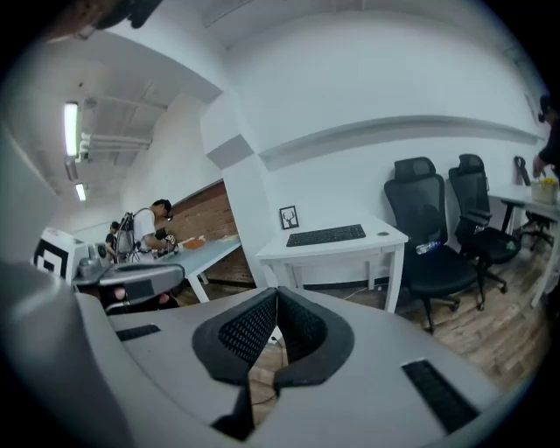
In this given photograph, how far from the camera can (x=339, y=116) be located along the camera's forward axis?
0.78 metres

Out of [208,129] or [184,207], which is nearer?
[208,129]

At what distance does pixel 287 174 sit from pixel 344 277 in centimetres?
116.9

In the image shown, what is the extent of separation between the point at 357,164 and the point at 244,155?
3.138 ft

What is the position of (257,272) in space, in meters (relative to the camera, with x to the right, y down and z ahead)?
(-0.225, 0.532, 1.306)

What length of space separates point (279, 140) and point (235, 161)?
1.418 ft

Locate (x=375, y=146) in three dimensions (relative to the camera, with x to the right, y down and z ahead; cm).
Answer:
(79.9, -61.9, 86.5)

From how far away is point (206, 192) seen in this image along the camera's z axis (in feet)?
5.09

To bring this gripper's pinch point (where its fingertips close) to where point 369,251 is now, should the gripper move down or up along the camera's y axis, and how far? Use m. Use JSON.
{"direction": "down", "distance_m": 0.094}

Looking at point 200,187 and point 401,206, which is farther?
point 200,187

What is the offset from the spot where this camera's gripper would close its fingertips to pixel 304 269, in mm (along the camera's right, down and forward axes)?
(276, 461, 1224)

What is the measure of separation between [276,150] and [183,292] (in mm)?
2564

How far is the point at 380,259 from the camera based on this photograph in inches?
41.35

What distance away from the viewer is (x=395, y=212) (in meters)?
0.83

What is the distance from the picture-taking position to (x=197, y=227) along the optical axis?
176.4 cm

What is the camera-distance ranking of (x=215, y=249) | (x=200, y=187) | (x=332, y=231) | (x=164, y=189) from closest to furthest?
(x=332, y=231) < (x=215, y=249) < (x=200, y=187) < (x=164, y=189)

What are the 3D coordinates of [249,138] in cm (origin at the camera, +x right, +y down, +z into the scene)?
(-24.8, -69.2, 98.9)

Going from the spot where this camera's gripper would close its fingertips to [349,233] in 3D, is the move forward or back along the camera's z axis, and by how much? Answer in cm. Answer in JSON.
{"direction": "forward", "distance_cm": 56.6}

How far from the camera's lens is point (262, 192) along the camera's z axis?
3.573 ft

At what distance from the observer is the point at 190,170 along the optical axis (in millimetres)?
1402

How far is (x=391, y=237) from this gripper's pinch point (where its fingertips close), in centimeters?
69.4

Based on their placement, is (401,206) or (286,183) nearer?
(401,206)

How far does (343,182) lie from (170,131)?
8.012 ft

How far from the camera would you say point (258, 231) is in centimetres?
118.6

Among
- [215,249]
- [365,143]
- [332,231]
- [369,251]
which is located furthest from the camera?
[215,249]

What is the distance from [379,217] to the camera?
979 mm

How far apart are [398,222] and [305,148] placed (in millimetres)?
980
